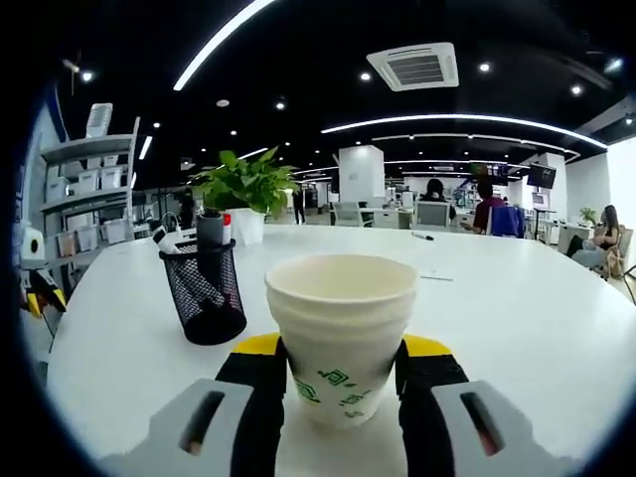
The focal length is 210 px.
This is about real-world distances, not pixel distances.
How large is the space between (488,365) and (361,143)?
5752 mm

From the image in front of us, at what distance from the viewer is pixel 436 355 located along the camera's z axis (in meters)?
0.077

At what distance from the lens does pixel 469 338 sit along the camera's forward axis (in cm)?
16.5

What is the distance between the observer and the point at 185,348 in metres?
0.155

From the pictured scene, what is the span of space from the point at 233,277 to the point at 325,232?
0.740 meters

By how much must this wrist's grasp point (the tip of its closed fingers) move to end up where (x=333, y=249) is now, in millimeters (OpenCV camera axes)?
(-13, -37, 456)

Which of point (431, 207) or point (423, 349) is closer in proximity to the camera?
point (423, 349)

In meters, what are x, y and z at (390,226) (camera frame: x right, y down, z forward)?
(0.841, -0.258, 3.073)

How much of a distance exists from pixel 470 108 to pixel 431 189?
217.1 centimetres

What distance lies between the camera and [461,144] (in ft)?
15.076

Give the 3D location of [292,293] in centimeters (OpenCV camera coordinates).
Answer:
(-1.4, 1.7, 6.9)

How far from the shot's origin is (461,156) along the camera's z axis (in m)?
4.839

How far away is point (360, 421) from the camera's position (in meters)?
0.091

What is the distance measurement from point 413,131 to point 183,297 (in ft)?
18.576

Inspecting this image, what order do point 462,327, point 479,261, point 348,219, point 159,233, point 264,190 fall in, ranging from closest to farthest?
point 159,233
point 462,327
point 479,261
point 264,190
point 348,219

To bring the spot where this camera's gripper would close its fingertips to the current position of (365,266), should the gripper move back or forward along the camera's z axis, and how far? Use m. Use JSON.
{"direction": "back", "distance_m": 0.018}

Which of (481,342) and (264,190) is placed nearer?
(481,342)

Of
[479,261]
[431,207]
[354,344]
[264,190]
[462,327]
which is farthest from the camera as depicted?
[431,207]

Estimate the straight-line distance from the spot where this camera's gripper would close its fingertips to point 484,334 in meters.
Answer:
0.158

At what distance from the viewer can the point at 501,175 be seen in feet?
7.483

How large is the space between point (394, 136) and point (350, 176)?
161.7 centimetres

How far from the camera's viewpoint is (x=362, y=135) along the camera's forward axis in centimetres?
494.7

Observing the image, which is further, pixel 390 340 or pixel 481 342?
pixel 481 342

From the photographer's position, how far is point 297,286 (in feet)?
0.291

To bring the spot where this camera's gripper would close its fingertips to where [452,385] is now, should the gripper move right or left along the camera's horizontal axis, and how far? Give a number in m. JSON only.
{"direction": "right", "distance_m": 0.032}

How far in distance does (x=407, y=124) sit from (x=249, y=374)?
530.4 centimetres

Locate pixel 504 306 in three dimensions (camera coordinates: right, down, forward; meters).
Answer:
(0.232, 0.087, 0.206)
